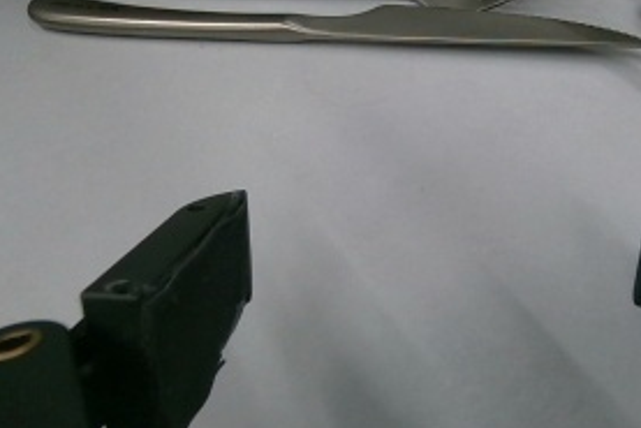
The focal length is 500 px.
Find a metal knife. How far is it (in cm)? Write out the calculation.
Pixel: (387, 24)
Opposite edges: (28, 13), (623, 33)
Apparent size = sqrt((623 - 28)^2 + (33 - 13)^2) = 595 px
True size ≈ 22.1 cm
Depth = focal length * true size / apparent size = 500 * 22.1 / 595 = 18.6 cm
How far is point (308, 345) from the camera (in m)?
0.119
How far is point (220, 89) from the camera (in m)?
0.172
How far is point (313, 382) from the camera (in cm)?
11.4
